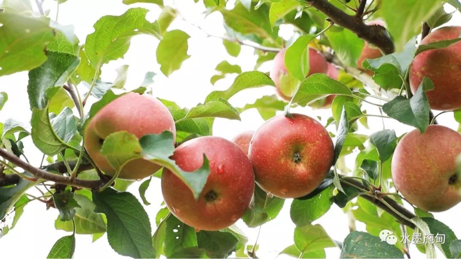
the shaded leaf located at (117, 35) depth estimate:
630 millimeters
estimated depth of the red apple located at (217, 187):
586 millimeters
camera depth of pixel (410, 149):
663 millimeters
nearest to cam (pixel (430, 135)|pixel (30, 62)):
Pixel (30, 62)
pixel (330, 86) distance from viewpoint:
663 millimeters
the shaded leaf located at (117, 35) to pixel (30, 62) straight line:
106 millimeters
